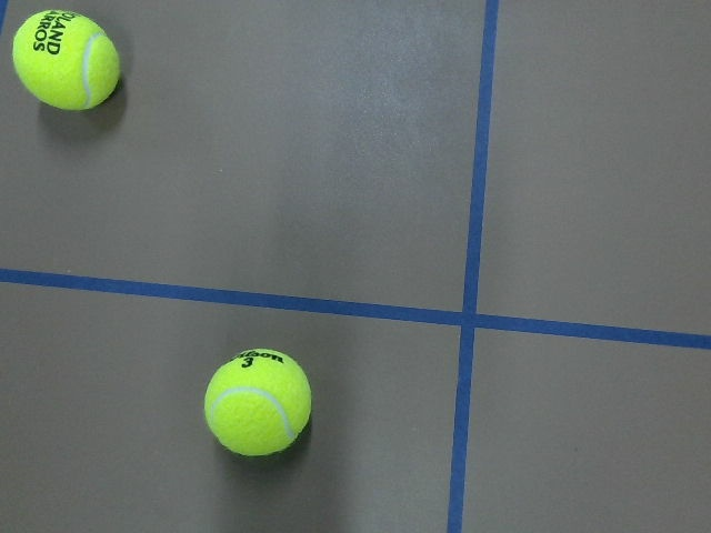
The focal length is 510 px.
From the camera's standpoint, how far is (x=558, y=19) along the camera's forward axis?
408 millimetres

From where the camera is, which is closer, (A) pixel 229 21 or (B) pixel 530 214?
(B) pixel 530 214

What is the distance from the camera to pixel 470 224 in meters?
0.39

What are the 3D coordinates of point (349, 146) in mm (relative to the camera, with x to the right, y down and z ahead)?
(-5, -92, 399)

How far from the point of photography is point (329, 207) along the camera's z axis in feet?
1.29

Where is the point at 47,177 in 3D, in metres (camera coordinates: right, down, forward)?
(-0.242, -0.069, 0.401)

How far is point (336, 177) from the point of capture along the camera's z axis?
396 mm

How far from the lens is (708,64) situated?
1.313 feet

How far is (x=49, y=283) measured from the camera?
390 millimetres

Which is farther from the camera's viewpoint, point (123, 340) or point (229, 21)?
point (229, 21)

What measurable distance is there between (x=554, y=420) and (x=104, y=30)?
1.519 ft

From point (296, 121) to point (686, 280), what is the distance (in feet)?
1.04

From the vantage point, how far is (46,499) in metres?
0.37

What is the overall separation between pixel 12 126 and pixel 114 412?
242 millimetres

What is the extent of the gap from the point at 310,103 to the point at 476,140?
133 mm

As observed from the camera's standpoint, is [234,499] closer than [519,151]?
Yes

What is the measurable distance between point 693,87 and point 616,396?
248mm

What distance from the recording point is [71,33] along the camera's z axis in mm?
349

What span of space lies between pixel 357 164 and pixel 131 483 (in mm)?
288

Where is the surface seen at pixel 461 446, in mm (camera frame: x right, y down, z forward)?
(76, 131, 368)

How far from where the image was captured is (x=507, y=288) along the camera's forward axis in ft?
1.25
